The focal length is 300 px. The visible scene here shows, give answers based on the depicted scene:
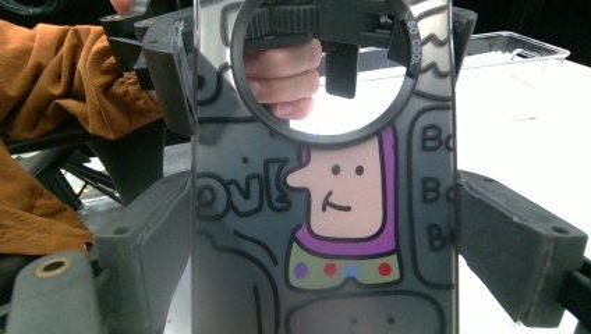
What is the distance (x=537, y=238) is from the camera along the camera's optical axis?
0.209 ft

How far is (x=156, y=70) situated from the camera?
81 millimetres

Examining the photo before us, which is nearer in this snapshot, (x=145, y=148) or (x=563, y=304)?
(x=563, y=304)

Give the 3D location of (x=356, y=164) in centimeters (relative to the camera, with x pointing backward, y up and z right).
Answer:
(-7.7, 0.0, 1.6)

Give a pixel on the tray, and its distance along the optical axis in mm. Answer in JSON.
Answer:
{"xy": [515, 43], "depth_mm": 359}

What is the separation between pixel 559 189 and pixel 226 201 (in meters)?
0.288

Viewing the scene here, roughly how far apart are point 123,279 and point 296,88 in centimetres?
16.0

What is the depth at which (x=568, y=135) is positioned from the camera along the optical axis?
0.308 meters

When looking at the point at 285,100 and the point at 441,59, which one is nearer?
the point at 441,59

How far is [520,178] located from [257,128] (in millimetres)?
279

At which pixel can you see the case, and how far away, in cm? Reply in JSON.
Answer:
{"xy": [335, 202], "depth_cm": 8.0}

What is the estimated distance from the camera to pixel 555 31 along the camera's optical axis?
1.015 meters

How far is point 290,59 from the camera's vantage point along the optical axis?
7.14 inches

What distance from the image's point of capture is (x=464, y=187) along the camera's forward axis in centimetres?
8.1

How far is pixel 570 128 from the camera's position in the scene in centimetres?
31.8

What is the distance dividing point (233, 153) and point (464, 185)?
6.2 cm

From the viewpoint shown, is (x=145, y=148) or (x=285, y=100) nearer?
(x=285, y=100)

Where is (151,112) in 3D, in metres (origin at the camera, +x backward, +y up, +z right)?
(-0.342, 0.062, -0.163)

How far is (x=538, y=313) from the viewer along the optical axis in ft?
0.220
